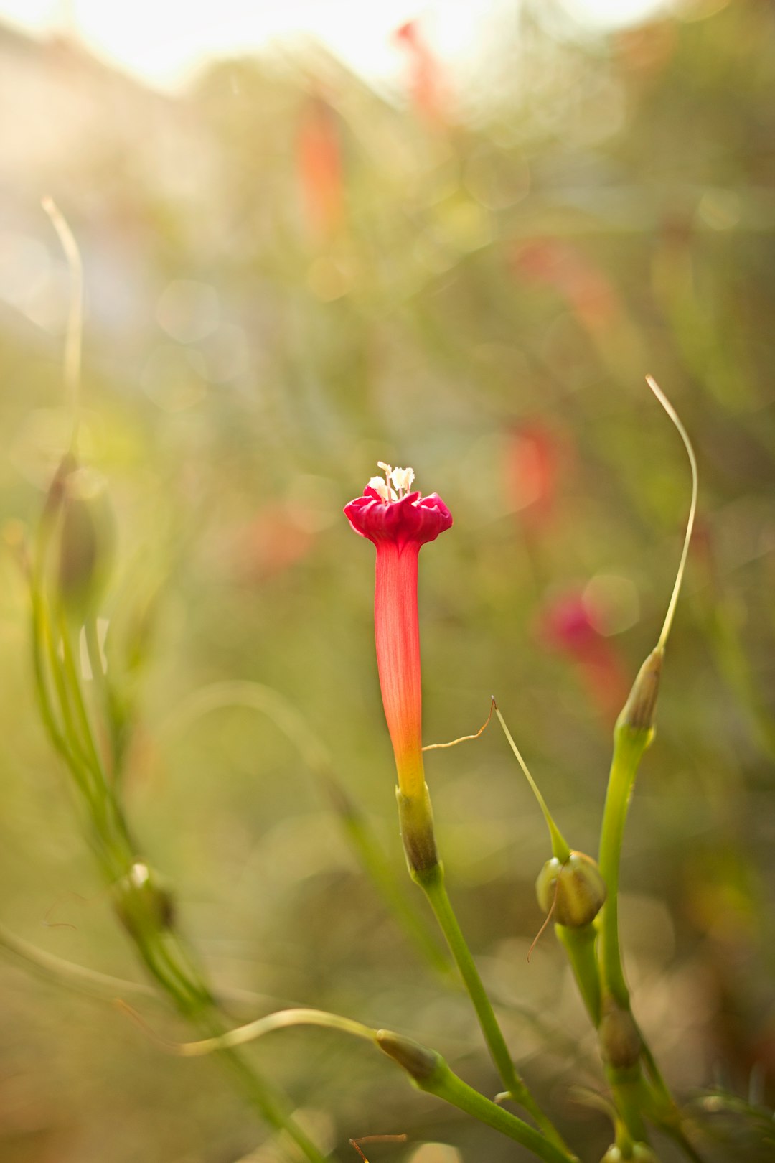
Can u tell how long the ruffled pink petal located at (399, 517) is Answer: about 1.0 cm
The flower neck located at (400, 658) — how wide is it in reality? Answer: about 0.4 cm
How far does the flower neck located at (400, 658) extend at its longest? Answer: about 2.4 cm
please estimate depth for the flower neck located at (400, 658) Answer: about 11.0 cm
